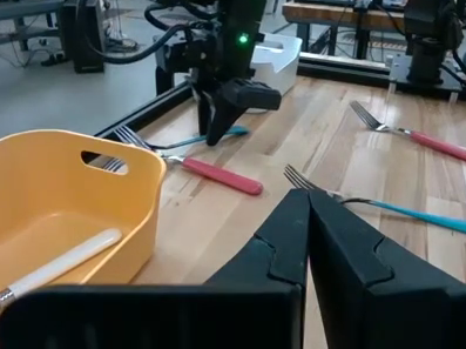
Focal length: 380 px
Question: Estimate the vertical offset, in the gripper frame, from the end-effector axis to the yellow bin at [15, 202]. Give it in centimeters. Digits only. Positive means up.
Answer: -9.6

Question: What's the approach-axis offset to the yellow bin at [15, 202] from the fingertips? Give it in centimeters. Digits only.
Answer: 17.4

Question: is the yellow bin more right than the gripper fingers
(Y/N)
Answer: N.

